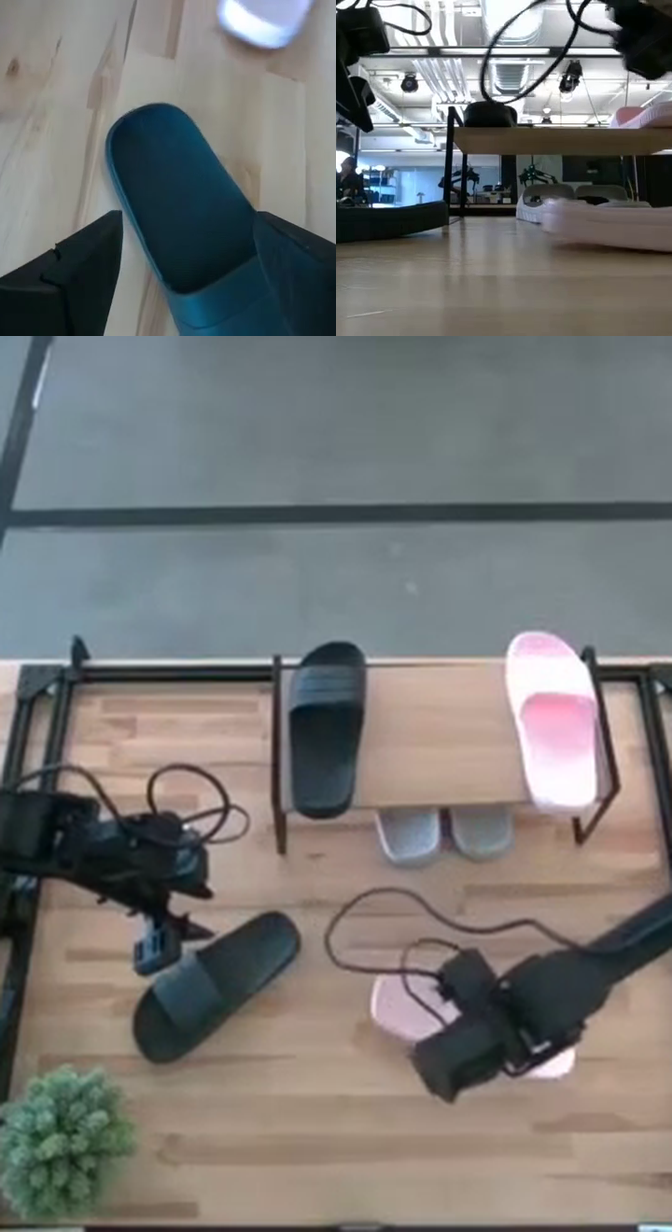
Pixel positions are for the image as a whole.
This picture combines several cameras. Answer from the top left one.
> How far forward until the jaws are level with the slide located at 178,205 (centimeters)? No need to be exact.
9 cm.
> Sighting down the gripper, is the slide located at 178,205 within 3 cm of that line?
No.
